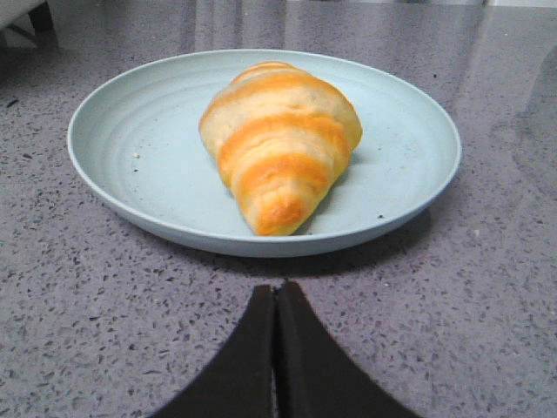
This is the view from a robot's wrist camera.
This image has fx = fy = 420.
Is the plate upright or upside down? Upright
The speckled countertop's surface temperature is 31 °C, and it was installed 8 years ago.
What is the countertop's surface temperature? 31 °C
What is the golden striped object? A croissant
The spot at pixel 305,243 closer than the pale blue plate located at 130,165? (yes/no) yes
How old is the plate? The photo can't show how old the plate is.
